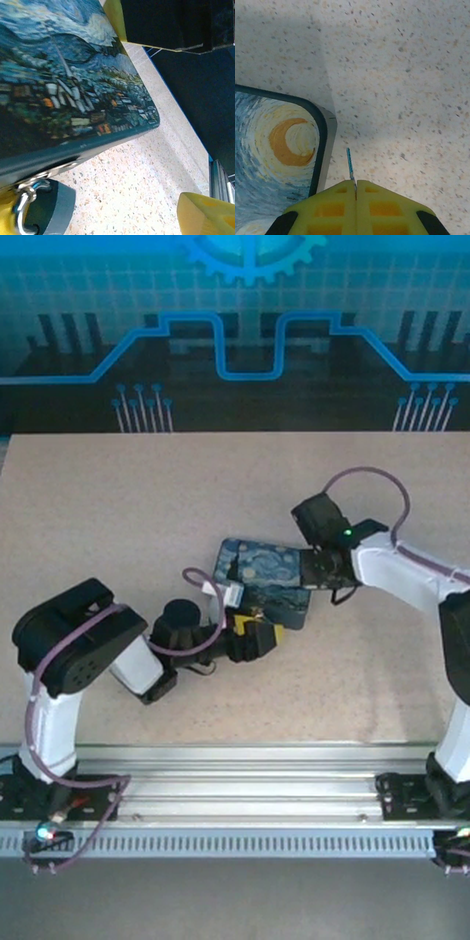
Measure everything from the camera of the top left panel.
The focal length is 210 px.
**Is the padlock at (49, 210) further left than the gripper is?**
Yes.

